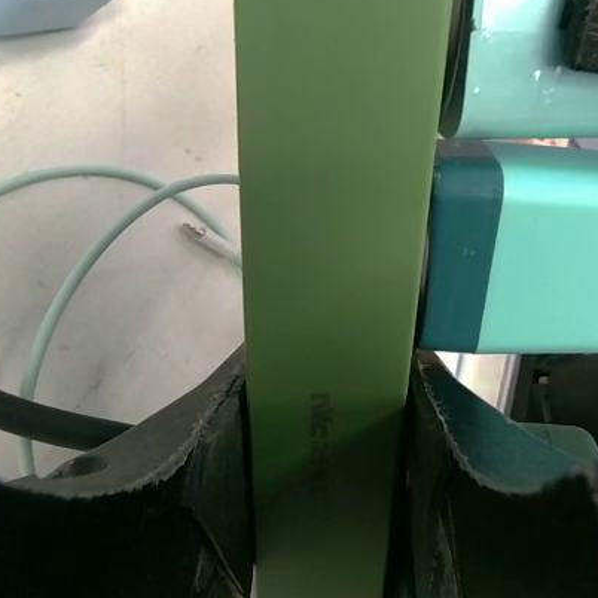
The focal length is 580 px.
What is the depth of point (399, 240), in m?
0.089
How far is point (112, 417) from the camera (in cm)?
18.1
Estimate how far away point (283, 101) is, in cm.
7.9
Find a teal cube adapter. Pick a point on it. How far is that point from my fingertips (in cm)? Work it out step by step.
Where the fingertips would meet: at (338, 341), depth ~ 14.8 cm
Teal cube adapter: at (542, 232), depth ~ 10.5 cm
Ahead = object depth - fingertip depth = 10.5 - 14.8 = -4.3 cm
Right of the fingertips ~ 3.9 cm
Down from the fingertips ~ -2.7 cm
Straight-line distance = sqrt(ahead**2 + right**2 + down**2) = sqrt((-4.3)**2 + 3.9**2 + (-2.7)**2) = 6.4 cm
